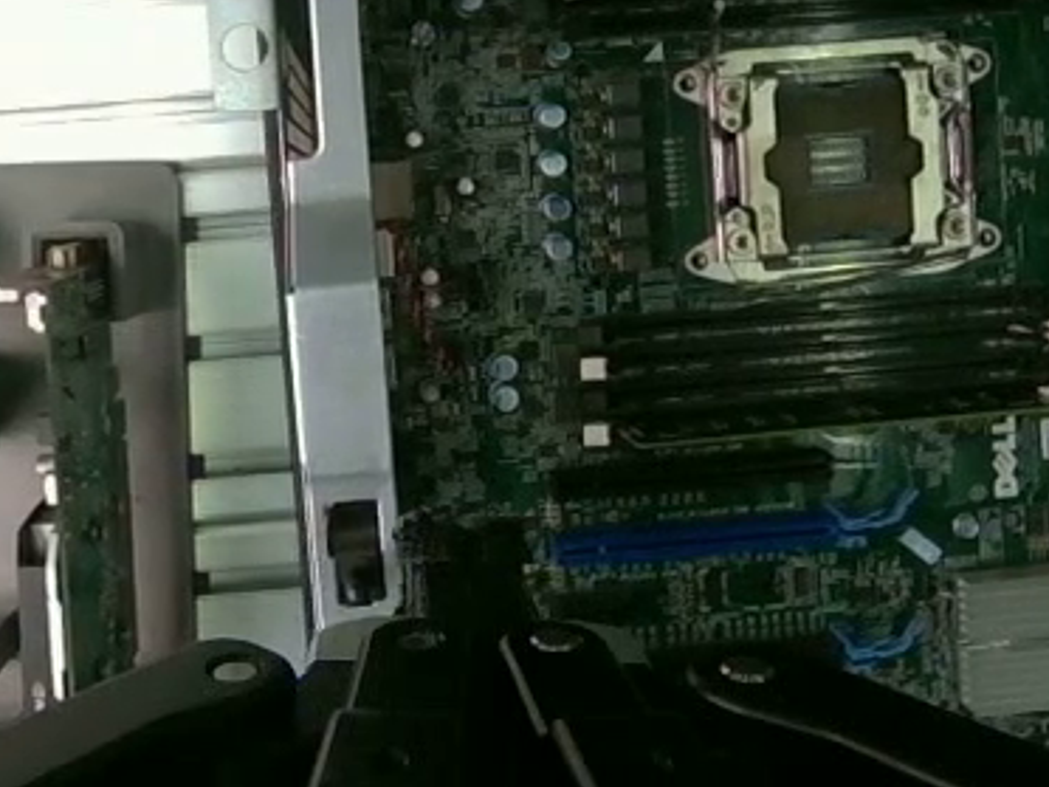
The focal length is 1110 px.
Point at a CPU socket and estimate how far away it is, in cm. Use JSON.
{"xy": [838, 167], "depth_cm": 34.9}
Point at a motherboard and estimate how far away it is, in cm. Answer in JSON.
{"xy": [827, 224], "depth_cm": 34.9}
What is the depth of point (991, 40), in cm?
35.1
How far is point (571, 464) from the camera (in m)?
0.35
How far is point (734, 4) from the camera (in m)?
0.35
